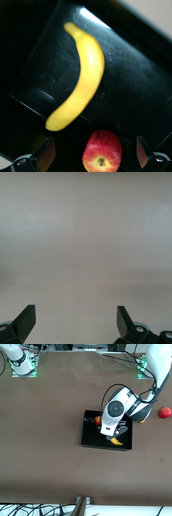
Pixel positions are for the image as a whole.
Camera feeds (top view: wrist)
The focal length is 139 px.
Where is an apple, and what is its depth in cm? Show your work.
Pixel: (102, 152)
Endpoints: (84, 151), (122, 151)
Apparent size = 122 − 84 = 38 px
True size ≈ 6.2 cm
Distance = focal length × true size / apparent size = 139 × 6.2 / 38 = 22.7 cm
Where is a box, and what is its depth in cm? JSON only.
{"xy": [140, 90], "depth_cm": 24.7}
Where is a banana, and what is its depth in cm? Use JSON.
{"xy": [81, 80], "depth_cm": 21.5}
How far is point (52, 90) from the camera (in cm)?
26.1
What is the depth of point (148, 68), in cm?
23.7
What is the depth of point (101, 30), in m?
0.23
